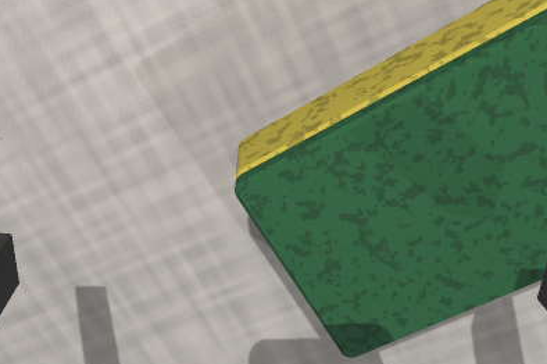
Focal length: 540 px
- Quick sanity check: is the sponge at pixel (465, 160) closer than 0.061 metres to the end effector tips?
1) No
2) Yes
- 2
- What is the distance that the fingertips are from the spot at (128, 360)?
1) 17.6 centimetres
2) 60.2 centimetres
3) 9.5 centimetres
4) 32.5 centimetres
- 3
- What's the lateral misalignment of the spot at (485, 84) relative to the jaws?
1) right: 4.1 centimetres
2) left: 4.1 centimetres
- 1
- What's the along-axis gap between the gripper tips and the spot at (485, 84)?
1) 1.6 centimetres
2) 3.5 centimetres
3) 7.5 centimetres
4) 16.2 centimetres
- 1
